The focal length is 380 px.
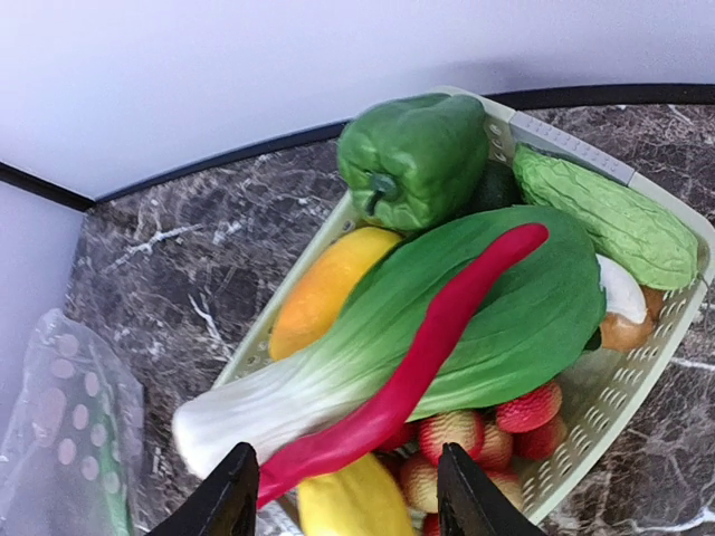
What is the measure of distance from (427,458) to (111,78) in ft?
1.521

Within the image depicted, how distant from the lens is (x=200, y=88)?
14.12 inches

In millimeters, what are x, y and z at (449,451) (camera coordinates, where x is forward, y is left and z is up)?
(86, -26, -46)

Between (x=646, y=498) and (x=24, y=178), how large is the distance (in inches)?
40.31

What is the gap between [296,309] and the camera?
23.0cm

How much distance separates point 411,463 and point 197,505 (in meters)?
0.162

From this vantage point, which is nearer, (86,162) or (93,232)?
(86,162)

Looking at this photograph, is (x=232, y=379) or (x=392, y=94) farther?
(x=392, y=94)

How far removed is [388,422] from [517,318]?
0.068 m

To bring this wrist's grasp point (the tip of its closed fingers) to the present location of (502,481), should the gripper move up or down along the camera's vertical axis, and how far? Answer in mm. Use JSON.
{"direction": "down", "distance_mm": 58}

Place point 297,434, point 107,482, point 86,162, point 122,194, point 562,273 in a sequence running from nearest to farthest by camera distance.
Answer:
point 562,273, point 297,434, point 107,482, point 86,162, point 122,194

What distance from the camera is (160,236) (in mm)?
494

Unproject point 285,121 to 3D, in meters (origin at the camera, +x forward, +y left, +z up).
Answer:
(0.412, 0.070, 0.169)

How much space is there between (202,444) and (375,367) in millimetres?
98

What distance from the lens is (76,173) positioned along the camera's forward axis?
1.925ft

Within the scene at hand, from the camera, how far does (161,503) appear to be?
38.1 cm

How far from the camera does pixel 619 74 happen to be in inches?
9.74

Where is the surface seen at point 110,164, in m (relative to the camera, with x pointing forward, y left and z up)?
(0.550, 0.403, 0.177)

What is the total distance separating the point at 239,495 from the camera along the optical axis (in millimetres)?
75

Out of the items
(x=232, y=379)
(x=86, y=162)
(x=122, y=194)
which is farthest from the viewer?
(x=122, y=194)

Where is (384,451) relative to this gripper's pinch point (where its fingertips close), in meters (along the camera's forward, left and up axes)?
(0.112, -0.022, -0.055)

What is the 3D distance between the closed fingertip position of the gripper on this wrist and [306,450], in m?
0.072

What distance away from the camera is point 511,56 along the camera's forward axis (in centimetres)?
26.7

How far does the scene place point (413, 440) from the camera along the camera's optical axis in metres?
0.206

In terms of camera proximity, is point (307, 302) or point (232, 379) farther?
point (232, 379)

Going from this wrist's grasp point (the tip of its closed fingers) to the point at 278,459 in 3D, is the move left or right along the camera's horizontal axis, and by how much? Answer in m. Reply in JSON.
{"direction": "left", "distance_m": 0.034}

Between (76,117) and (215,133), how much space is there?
0.211m
